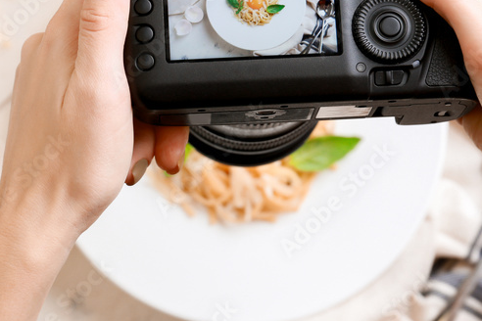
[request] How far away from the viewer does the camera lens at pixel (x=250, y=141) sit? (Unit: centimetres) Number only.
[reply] 52.2
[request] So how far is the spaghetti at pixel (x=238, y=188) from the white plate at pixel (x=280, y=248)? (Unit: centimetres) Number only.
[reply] 4.7
